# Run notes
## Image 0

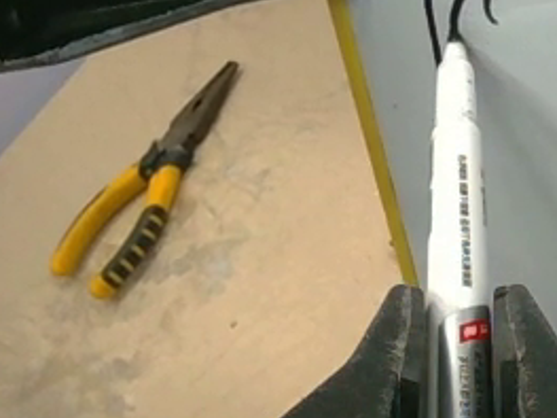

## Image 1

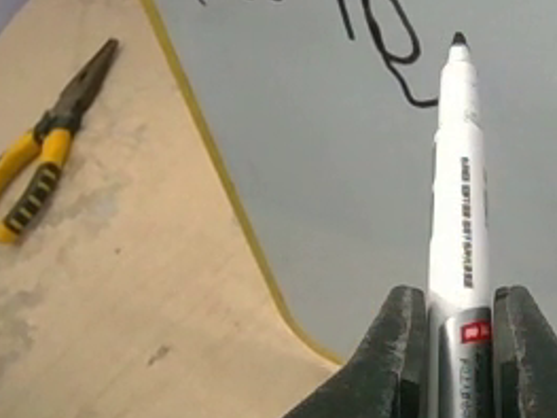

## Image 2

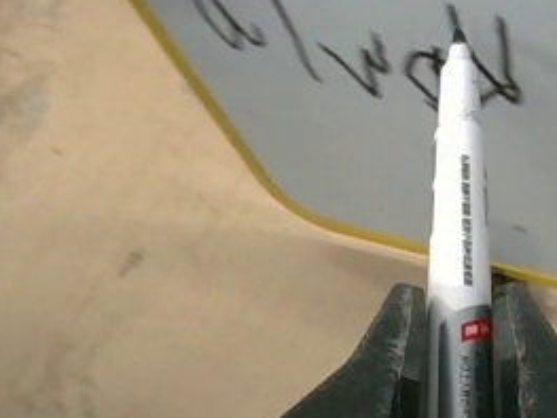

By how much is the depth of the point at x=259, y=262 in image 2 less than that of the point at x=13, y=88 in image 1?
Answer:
0.337 m
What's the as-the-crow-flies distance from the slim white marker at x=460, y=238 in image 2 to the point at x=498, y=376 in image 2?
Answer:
0.033 m
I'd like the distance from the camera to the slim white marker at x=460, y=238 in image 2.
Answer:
0.152 m
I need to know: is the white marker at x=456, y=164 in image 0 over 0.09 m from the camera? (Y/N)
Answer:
Y
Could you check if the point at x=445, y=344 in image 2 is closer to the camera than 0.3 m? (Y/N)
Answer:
Y
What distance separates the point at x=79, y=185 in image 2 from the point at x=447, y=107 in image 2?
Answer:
0.317 m
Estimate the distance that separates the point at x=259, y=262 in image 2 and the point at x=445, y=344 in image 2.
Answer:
0.263 m
